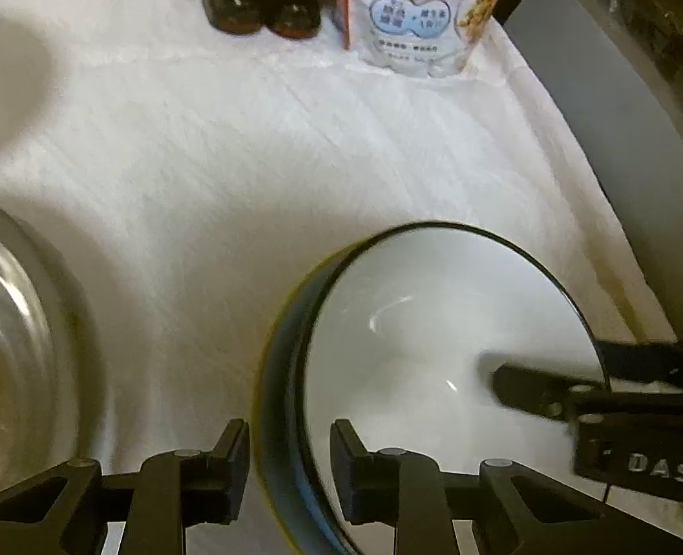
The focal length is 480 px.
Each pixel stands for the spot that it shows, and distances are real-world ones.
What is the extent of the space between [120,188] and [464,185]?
0.221 m

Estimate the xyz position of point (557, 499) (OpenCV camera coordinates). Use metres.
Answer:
(0.040, 0.039, 0.076)

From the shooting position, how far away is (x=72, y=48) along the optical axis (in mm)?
258

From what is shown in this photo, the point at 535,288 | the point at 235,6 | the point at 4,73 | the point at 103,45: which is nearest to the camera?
the point at 535,288

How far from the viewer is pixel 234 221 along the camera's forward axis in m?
0.251

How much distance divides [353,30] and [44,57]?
21.6 centimetres

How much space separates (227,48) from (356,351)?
0.825 ft

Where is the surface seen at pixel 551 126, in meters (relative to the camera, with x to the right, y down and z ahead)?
(0.173, -0.125, 0.361)

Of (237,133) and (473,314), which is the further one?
(237,133)

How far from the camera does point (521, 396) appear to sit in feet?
0.574

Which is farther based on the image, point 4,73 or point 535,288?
point 4,73

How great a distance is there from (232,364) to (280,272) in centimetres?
5.5

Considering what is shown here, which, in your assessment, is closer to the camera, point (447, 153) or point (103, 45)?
point (103, 45)

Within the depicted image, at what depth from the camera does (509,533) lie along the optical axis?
0.222ft

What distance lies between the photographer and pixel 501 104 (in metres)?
0.390

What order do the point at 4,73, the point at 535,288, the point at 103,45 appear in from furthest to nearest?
the point at 103,45 > the point at 4,73 > the point at 535,288

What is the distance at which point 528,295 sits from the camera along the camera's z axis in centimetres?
16.1

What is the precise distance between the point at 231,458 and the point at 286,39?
0.322 m

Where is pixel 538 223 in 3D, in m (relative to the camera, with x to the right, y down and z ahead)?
(0.145, -0.041, 0.338)

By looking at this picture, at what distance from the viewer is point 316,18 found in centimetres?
33.8

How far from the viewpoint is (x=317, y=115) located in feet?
1.006

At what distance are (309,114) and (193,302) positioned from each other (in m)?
0.151

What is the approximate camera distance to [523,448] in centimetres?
17.1
